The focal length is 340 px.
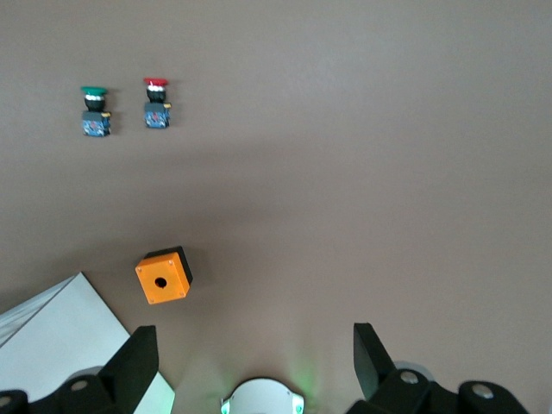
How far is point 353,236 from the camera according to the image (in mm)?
652

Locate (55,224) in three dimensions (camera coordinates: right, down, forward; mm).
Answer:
(-426, 31, 634)

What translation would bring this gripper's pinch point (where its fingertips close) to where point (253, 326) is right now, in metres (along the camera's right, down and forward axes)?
(-0.042, 0.193, 0.548)

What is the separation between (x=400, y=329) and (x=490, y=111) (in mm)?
468

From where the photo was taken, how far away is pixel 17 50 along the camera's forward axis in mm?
542

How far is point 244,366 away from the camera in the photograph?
0.745 m

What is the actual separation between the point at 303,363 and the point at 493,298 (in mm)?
432

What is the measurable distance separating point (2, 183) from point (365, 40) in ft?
2.270

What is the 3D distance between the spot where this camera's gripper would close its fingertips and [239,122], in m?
0.472

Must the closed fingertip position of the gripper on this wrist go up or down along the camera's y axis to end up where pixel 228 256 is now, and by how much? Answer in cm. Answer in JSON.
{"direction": "down", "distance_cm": 3.6}

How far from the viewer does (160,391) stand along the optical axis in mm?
716

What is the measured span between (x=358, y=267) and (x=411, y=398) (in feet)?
1.954

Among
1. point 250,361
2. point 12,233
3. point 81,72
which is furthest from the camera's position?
point 250,361

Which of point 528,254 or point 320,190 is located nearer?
point 320,190

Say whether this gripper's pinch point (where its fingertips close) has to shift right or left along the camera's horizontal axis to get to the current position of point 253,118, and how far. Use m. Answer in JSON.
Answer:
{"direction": "left", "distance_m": 0.033}

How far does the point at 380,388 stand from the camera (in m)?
0.103

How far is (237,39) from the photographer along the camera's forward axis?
0.543m

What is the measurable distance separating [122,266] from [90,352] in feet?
0.525

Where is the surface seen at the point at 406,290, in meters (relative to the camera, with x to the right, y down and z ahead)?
(0.267, 0.170, 0.690)

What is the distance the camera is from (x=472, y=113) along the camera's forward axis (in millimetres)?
584

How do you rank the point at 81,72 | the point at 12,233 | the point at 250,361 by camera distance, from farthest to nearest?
1. the point at 250,361
2. the point at 12,233
3. the point at 81,72

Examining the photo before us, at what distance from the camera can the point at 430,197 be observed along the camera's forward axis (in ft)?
2.067

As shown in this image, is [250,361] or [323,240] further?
[250,361]

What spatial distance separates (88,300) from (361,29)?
0.698m

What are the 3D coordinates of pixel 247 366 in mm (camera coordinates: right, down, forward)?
(-69, 353, 744)

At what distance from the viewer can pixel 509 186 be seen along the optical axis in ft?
2.054

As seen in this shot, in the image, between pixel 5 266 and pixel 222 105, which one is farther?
pixel 5 266
